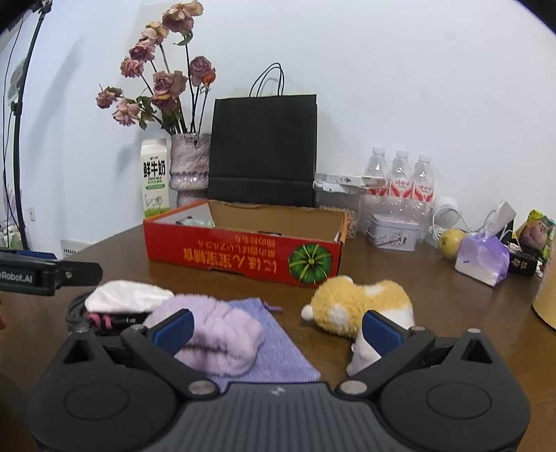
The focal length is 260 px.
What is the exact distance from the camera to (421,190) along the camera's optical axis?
1.853 feet

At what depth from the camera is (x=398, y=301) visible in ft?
0.730

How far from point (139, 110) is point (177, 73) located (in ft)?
0.461

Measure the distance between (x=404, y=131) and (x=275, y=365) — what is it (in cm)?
64.1

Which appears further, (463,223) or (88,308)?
(463,223)

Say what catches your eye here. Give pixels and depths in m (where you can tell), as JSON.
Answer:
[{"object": "tin", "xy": [393, 231], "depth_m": 0.531}, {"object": "white cloth", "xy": [129, 296], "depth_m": 0.261}, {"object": "red cardboard box", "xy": [243, 256], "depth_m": 0.369}, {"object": "purple pouch", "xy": [275, 344], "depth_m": 0.236}, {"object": "yellow-and-white plush toy", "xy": [361, 306]}]

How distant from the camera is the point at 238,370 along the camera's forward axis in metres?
0.186

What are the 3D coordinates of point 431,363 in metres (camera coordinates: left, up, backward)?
(-0.055, -0.041, -0.075)

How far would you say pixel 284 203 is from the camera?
0.584 meters

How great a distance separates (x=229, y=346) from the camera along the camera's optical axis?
179 millimetres

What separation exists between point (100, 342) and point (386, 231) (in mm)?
555

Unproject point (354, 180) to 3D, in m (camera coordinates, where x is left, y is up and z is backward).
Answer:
(-0.157, 0.146, -0.514)

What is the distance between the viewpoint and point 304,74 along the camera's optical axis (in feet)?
1.893

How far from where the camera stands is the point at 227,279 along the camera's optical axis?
14.74 inches

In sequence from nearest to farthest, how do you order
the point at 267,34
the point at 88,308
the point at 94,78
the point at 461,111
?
the point at 88,308, the point at 461,111, the point at 267,34, the point at 94,78

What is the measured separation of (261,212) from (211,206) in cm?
12.9

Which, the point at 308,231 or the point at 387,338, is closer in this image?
the point at 387,338

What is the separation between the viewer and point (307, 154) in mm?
536
